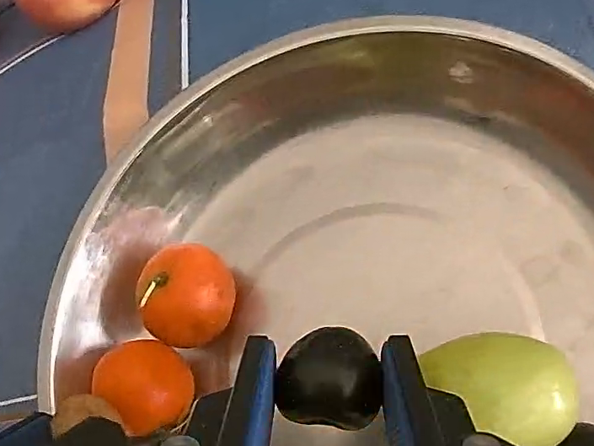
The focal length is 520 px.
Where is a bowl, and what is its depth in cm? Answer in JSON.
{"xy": [409, 36], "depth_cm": 17.1}
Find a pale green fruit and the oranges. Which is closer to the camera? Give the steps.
Pale green fruit: at (502, 390), depth: about 11.7 cm
Oranges: at (186, 293), depth: about 16.2 cm
Depths: 11.7 < 16.2
Answer: pale green fruit
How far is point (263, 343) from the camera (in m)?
0.114
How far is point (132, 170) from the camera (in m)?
0.184
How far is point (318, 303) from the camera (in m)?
0.176
